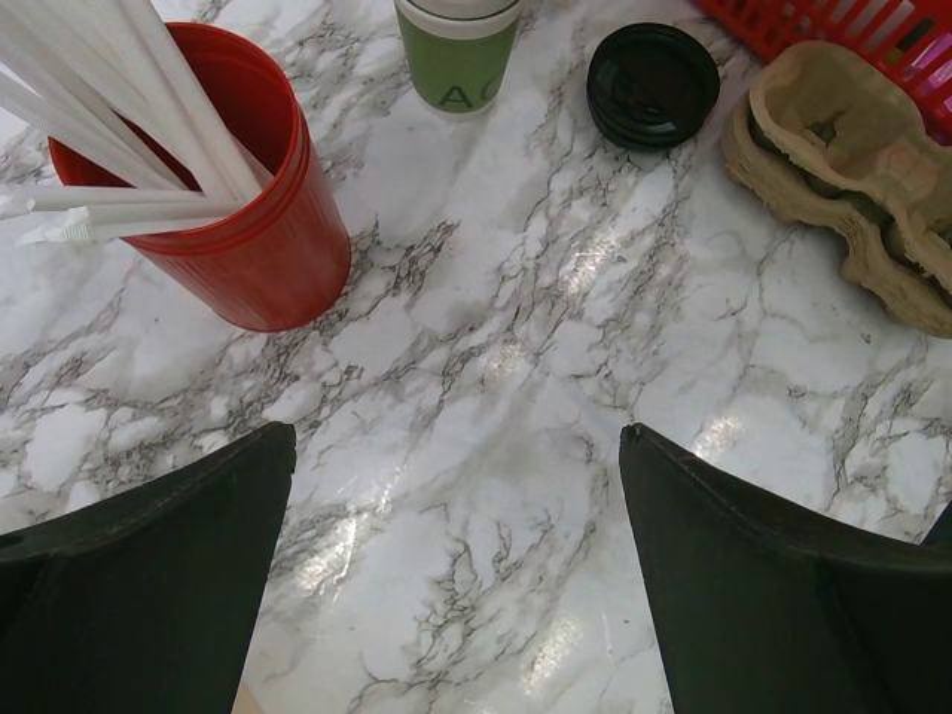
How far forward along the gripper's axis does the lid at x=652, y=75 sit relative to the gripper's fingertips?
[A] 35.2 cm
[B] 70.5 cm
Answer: A
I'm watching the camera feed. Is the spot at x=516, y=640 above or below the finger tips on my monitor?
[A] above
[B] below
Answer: B
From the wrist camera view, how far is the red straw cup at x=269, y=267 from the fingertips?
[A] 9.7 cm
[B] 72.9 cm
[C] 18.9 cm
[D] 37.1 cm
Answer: C
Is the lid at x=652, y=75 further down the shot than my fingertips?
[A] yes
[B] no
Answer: B
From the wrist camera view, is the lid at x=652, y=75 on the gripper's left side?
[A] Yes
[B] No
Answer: B
